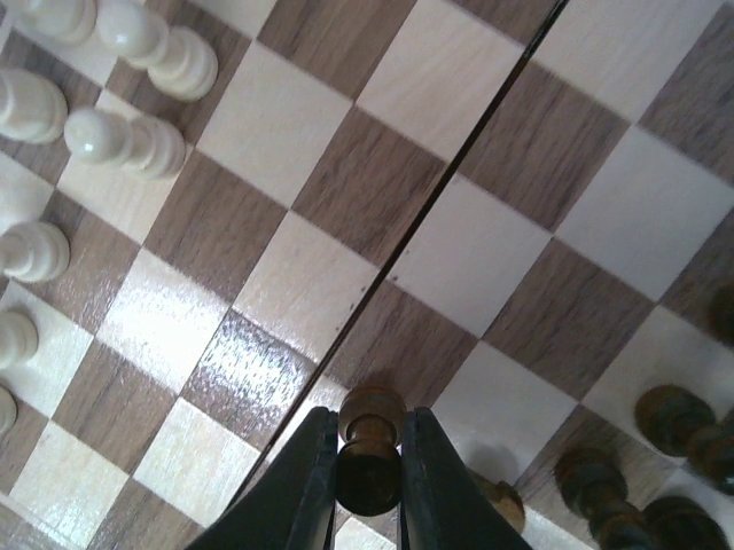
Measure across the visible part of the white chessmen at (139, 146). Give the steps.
Real size ≈ 2.8 cm
Endpoints: (64, 135), (185, 153)
Apparent size = √((185 - 64)² + (153 - 135)²) = 122 px
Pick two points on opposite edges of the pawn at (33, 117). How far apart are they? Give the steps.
Real size ≈ 1.7 cm
Endpoints: (33, 75), (33, 143)
Apparent size = 143 - 75 = 68 px
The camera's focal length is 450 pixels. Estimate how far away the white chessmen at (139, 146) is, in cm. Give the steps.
Distance from the camera = focal length · real size / apparent size = 450 · 2.8 / 122 = 10.3 cm
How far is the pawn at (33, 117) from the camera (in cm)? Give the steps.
Distance from the camera = focal length · real size / apparent size = 450 · 1.7 / 68 = 11.2 cm
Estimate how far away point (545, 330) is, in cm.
11.0
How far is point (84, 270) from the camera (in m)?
0.124
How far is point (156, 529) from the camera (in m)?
0.132
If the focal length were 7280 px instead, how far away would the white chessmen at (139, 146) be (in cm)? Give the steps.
Distance from the camera = focal length · real size / apparent size = 7280 · 2.8 / 122 = 167.1 cm
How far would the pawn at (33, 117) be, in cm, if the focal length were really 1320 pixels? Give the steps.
Distance from the camera = focal length · real size / apparent size = 1320 · 1.7 / 68 = 33.0 cm
